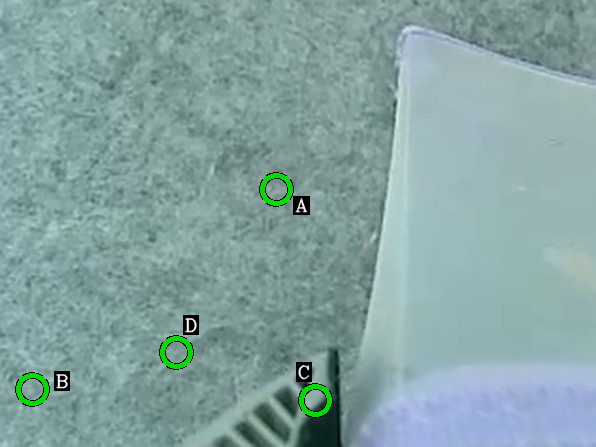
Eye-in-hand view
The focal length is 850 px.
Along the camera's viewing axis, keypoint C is 12.5 centimetres out.
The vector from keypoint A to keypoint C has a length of 15.0 centimetres.
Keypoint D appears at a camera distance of 26.3 centimetres.
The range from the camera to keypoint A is 27.0 centimetres.
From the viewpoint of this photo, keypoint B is 25.5 centimetres away.
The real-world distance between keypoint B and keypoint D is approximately 4.0 centimetres.
